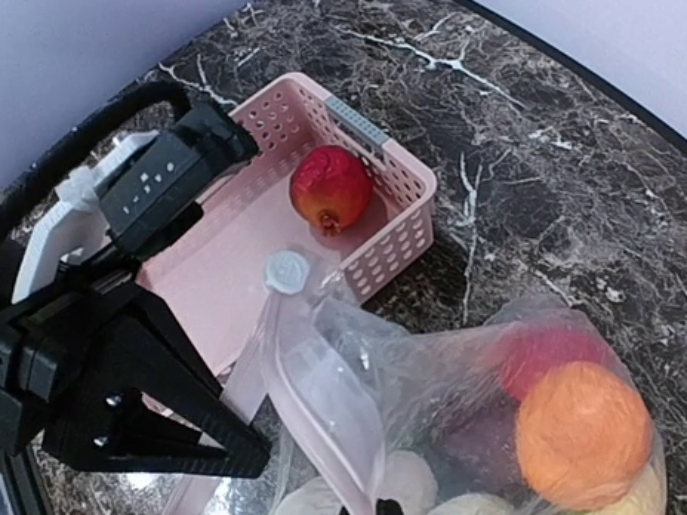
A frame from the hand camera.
Estimate depth: point x=230, y=500.
18.9 cm
Camera distance of point x=279, y=98?
47.0 cm
Is point x=51, y=240 in excess of 20 cm from the lens?
no
In the actual world, point x=366, y=156 is how far from point x=17, y=466?
48.0 cm
What's the distance from my viewpoint to point x=250, y=166?
50.4 cm
